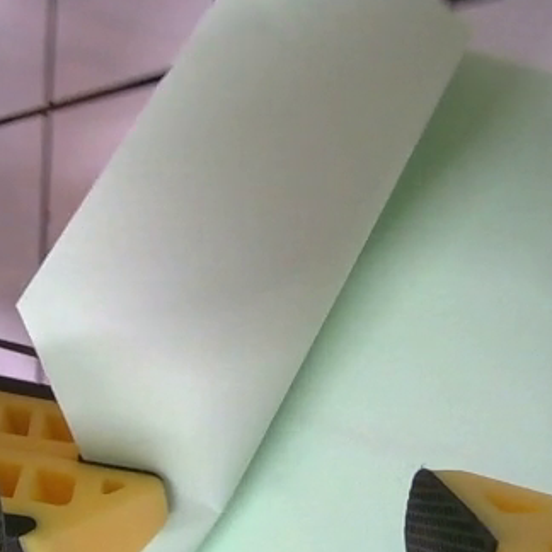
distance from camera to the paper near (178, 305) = 142 mm
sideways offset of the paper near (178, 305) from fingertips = Left by 5 mm
